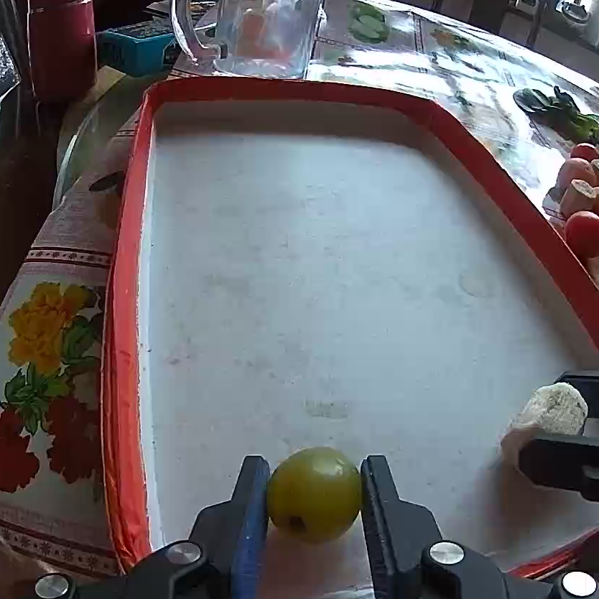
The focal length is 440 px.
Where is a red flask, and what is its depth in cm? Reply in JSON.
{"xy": [62, 34], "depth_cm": 28.2}
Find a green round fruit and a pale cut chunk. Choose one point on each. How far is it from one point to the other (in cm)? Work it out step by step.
Green round fruit: pixel (313, 493), depth ≈ 10.5 cm
Pale cut chunk: pixel (548, 411), depth ≈ 13.6 cm
Gap across the image ≈ 8.2 cm
Depth gap = 13.6 - 10.5 = 3.1 cm
Total distance = sqrt(gap across the image^2 + depth gap^2) = sqrt(8.2^2 + 3.1^2) = 8.8 cm
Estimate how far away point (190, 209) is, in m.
0.205
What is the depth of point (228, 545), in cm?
8.3
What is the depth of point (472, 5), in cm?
111.2
